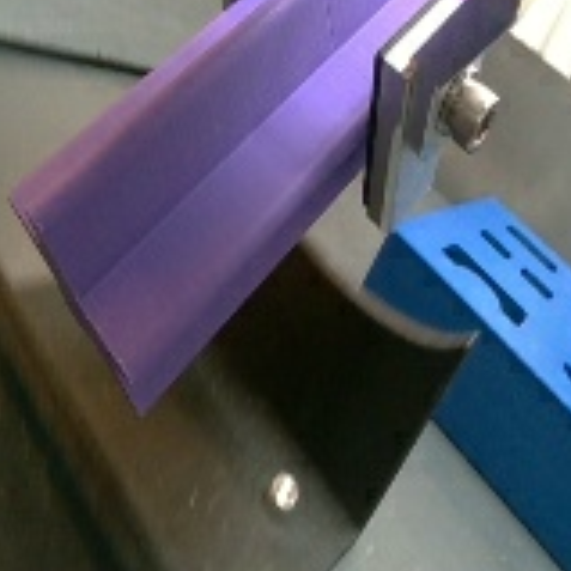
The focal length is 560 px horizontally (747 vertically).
* **larger camera distance the surface at (443, 486) or the surface at (98, 439):** the surface at (443, 486)
* **nearest to cam (the surface at (389, 411)|the surface at (447, 310)):** the surface at (389, 411)
* **the surface at (332, 497) observed depth:** 20.7cm
* **lens-to-surface at (41, 1) distance:** 32.5cm
* **Euclidean the surface at (299, 245)–the surface at (447, 310):** 11.0cm
* **the surface at (332, 497)–the surface at (389, 411) distance:** 3.5cm
